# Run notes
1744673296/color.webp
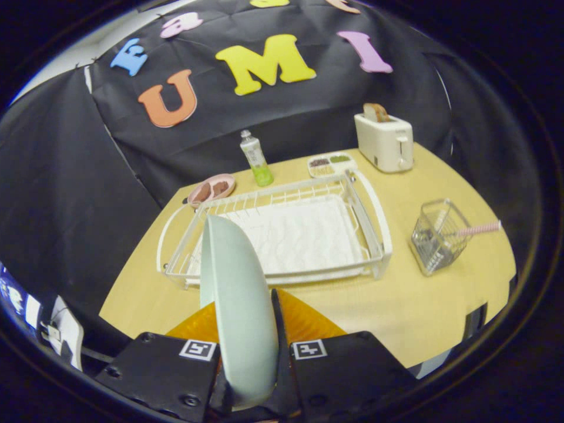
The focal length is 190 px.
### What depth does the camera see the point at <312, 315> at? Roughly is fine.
103 mm

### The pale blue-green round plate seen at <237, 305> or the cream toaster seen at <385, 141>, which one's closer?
the pale blue-green round plate

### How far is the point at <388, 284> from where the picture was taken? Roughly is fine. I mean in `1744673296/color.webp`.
254 mm

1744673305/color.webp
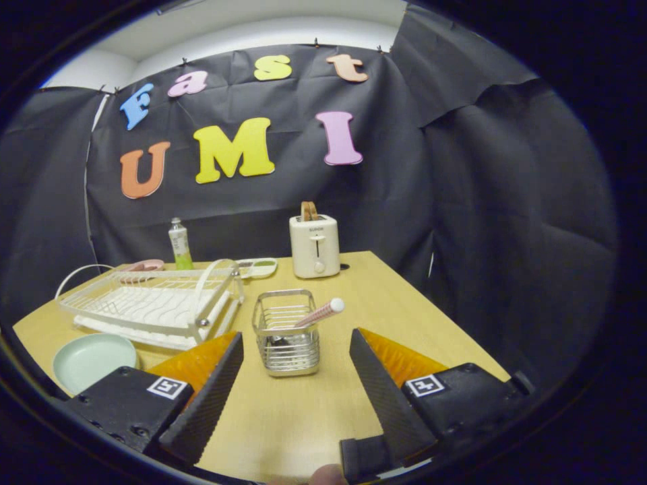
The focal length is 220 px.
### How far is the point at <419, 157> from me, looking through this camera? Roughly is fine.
785 mm

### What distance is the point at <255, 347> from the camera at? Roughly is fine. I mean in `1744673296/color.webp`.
67 mm

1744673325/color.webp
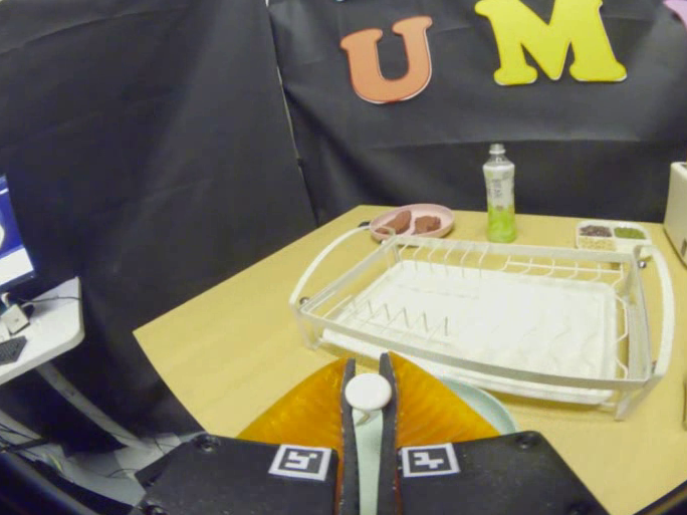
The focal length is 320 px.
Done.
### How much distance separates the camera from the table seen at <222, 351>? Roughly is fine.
448 mm

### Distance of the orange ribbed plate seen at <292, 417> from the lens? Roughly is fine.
92 mm

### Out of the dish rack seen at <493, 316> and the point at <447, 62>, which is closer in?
the dish rack seen at <493, 316>

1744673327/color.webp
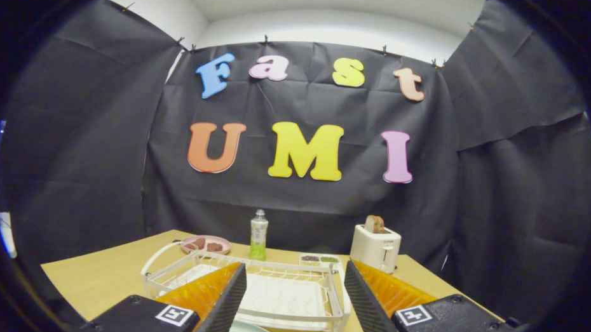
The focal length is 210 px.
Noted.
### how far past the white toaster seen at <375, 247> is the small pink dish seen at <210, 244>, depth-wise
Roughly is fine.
193 mm

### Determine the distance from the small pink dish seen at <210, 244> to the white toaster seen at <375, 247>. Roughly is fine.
639 mm

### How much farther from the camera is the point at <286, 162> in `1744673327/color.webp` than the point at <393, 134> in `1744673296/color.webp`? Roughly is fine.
561 mm

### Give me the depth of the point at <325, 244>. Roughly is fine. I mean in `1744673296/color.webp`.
364 mm

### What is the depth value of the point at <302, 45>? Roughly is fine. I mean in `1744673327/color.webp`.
1064 mm

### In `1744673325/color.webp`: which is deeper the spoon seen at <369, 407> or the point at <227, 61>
the point at <227, 61>

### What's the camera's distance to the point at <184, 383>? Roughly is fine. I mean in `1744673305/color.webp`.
58 mm

